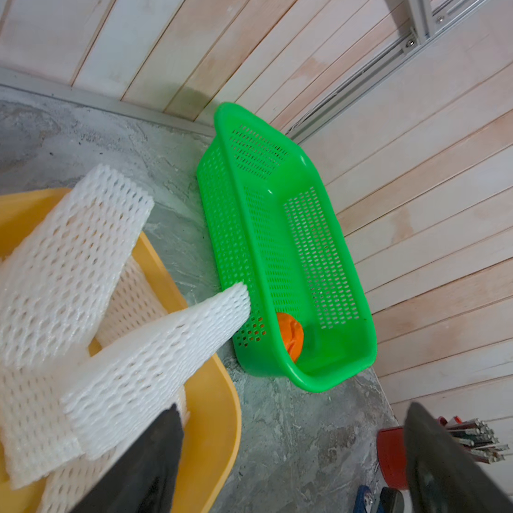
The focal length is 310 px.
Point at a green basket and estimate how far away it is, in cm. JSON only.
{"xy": [276, 237], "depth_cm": 55.0}
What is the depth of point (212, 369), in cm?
27.7
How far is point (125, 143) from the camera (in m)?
0.377
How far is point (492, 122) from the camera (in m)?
0.580
